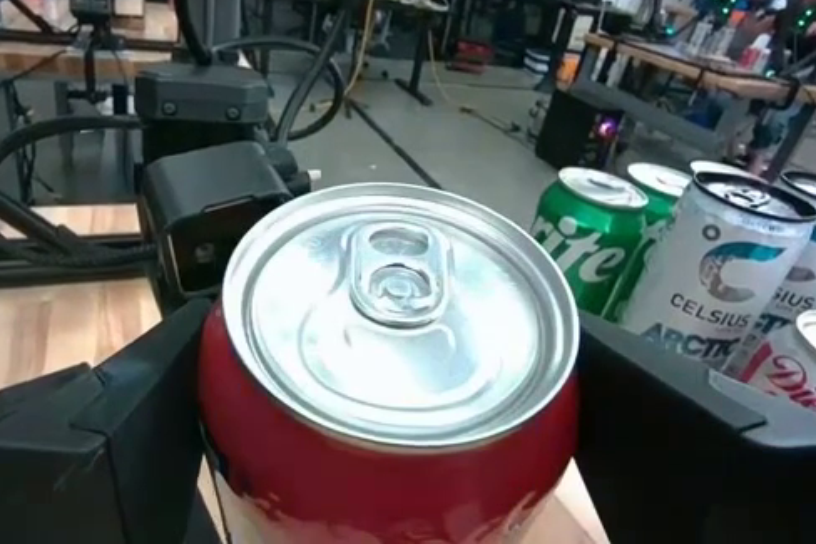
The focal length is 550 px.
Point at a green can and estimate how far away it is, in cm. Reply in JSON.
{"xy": [587, 226], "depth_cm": 32.3}
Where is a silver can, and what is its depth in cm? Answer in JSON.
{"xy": [813, 365], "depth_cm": 21.3}
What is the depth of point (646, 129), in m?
3.53
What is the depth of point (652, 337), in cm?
28.9
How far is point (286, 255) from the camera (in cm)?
8.6
